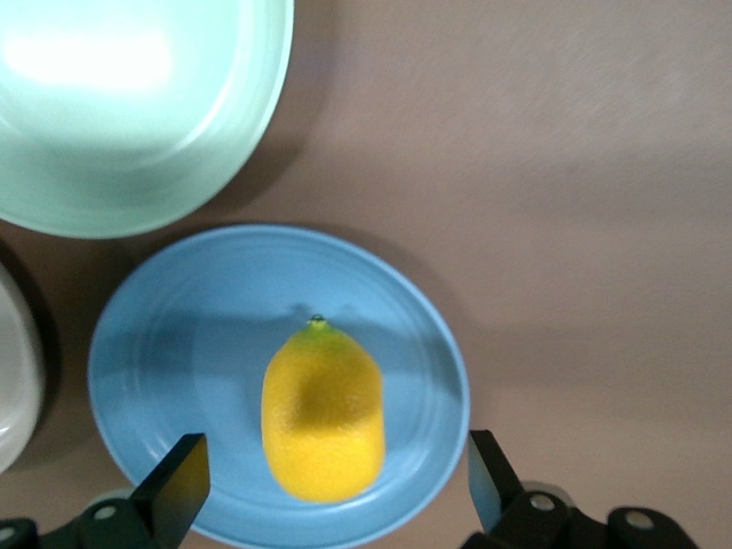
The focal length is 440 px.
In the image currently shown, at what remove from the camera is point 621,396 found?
0.792 ft

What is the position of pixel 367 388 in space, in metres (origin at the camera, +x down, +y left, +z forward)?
(0.048, 0.000, 0.189)

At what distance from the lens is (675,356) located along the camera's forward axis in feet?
0.762

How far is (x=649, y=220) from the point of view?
0.212 meters

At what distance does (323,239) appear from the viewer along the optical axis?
7.71 inches

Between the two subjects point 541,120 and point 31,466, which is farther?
point 31,466

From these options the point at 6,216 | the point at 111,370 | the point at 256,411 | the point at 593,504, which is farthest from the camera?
the point at 593,504

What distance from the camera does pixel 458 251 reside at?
0.221 meters

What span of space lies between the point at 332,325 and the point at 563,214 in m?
0.125

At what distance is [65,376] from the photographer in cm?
24.9

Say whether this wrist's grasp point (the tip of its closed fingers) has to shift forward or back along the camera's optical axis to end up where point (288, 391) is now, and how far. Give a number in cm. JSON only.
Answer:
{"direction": "forward", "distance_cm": 2.1}

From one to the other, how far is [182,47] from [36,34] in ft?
0.209

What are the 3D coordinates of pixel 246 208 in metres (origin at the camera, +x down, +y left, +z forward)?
(-0.034, 0.061, 0.219)

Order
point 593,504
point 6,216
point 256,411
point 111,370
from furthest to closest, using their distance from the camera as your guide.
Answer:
1. point 593,504
2. point 256,411
3. point 111,370
4. point 6,216

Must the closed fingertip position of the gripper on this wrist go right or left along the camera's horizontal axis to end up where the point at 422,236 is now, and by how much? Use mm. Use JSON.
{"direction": "right", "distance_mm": 37}

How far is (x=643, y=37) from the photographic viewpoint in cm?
18.8

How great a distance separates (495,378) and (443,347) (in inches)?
1.97

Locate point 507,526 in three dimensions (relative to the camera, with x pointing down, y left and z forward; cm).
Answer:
(5.4, -3.0, 9.4)

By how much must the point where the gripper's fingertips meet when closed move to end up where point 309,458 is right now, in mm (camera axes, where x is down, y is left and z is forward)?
(14, 13, 16)

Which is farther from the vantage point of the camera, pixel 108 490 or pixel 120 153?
pixel 108 490

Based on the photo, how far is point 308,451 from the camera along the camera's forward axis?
17.9cm

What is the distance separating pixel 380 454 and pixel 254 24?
18.9 cm

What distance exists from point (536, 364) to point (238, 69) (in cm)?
20.6

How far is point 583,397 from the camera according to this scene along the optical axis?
0.243 m

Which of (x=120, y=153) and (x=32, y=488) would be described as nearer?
(x=120, y=153)

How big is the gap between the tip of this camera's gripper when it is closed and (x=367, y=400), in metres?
0.026

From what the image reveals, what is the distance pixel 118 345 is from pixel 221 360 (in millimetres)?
50
